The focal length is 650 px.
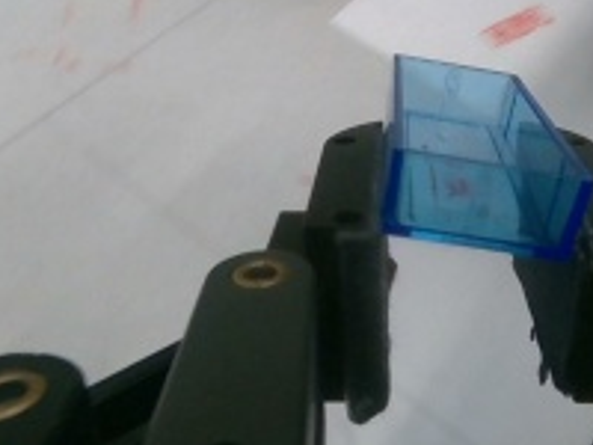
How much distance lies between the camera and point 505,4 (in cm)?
26.6

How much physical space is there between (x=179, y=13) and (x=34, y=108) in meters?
0.063

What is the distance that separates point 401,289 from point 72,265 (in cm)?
9.8

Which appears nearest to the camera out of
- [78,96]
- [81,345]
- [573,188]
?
[573,188]

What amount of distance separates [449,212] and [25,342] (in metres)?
0.143

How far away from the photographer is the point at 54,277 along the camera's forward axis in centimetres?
19.9

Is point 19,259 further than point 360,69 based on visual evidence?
No

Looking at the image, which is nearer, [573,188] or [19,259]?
[573,188]

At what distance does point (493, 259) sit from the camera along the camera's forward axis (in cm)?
20.7

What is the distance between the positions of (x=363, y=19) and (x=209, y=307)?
0.207 m

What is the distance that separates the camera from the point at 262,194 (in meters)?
0.216

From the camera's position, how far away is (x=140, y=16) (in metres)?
0.252

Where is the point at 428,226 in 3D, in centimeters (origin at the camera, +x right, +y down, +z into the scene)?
(1.8, 0.1, 8.7)

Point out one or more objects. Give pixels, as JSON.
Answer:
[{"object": "clear blue cap", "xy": [478, 164]}]

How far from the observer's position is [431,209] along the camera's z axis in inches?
3.42

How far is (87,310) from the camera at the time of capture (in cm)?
19.5

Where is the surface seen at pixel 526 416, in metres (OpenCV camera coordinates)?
(0.068, 0.058, 0.181)

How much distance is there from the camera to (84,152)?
0.726 ft
